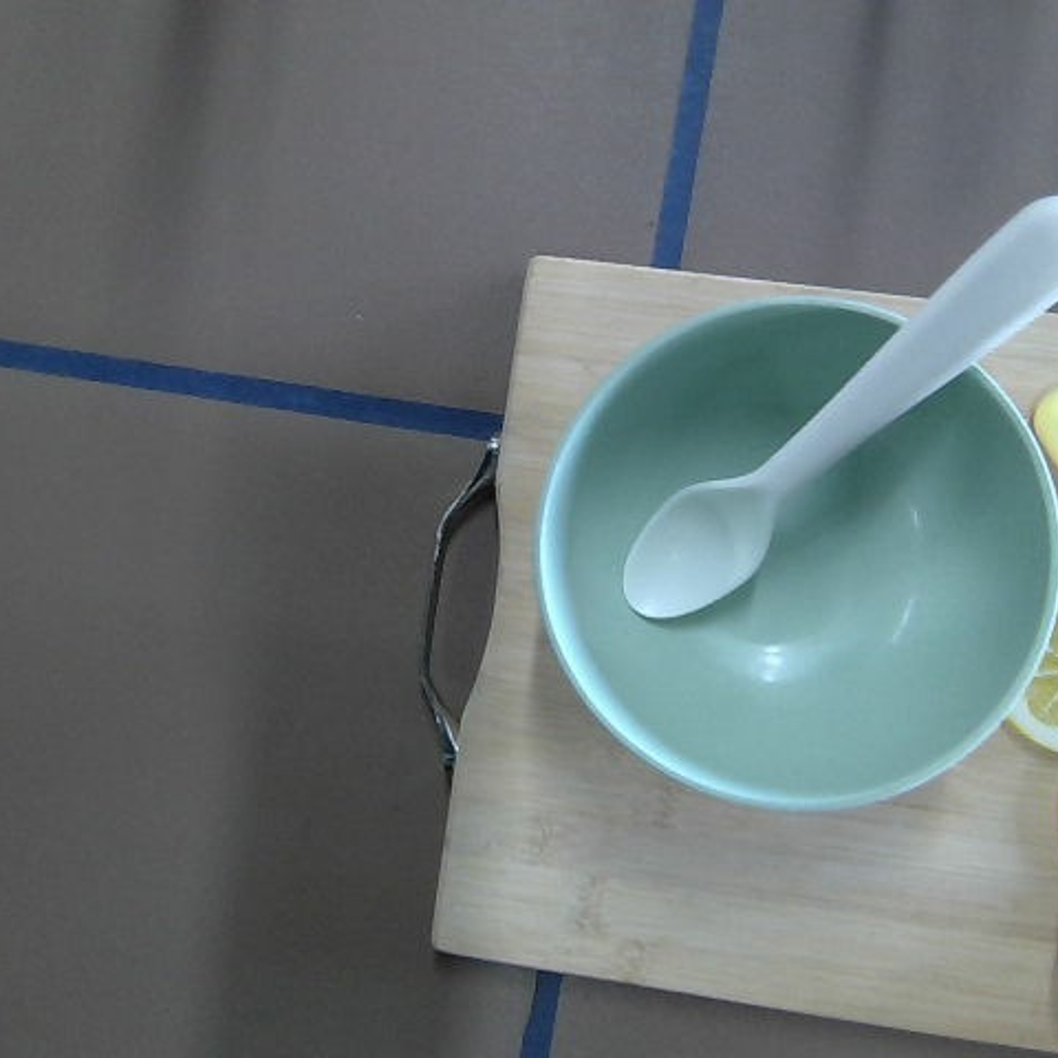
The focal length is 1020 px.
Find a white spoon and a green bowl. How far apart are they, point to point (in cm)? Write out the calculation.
White spoon: at (699, 549), depth ≈ 30.8 cm
Green bowl: at (884, 638), depth ≈ 30.6 cm
Difference across the image ≈ 6.1 cm
Depth difference = 30.8 - 30.6 = 0.2 cm
Total distance = √(difference across the image² + depth difference²) = √(6.1² + 0.2²) = 6.1 cm
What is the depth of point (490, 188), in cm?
36.4
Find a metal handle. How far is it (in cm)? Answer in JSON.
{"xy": [479, 490], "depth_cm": 35.9}
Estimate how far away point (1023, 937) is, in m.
0.332
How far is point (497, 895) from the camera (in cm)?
34.1
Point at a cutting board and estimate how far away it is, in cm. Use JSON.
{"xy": [920, 913], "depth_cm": 33.4}
